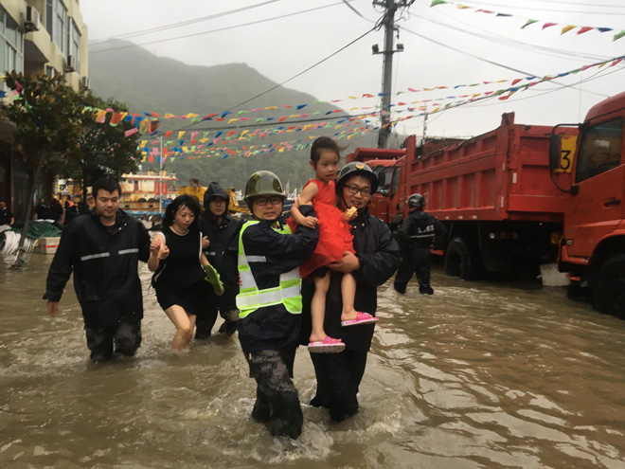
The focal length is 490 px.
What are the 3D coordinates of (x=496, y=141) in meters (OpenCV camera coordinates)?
(3.17, -1.59, 8.45)

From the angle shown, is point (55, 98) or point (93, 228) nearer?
point (93, 228)

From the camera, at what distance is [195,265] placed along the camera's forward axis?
4953 millimetres

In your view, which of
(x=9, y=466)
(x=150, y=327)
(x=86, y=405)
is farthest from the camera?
(x=150, y=327)

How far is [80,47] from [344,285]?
29.3 metres

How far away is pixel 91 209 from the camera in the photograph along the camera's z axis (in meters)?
4.59

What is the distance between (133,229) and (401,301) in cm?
487

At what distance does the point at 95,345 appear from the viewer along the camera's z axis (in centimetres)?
449

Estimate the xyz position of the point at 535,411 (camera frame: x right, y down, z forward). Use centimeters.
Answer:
(162, 129, 357)

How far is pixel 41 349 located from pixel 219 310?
186 centimetres

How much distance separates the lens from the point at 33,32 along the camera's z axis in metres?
17.0

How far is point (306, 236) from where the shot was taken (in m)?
2.89

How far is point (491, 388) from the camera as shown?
4.04 meters

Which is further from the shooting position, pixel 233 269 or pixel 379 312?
pixel 379 312

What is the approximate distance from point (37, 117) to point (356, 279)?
977 centimetres

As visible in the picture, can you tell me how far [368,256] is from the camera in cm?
303

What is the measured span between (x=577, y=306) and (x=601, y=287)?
3.38 feet

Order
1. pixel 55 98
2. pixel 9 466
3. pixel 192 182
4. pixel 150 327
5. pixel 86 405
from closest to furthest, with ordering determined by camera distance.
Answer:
1. pixel 9 466
2. pixel 86 405
3. pixel 150 327
4. pixel 55 98
5. pixel 192 182

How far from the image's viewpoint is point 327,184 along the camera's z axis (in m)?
3.31

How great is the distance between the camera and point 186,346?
4.83m

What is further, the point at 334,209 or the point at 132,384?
the point at 132,384

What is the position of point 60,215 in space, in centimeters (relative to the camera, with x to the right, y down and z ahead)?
(-992, -74, 1934)

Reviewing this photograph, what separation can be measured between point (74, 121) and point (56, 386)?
8.58 meters
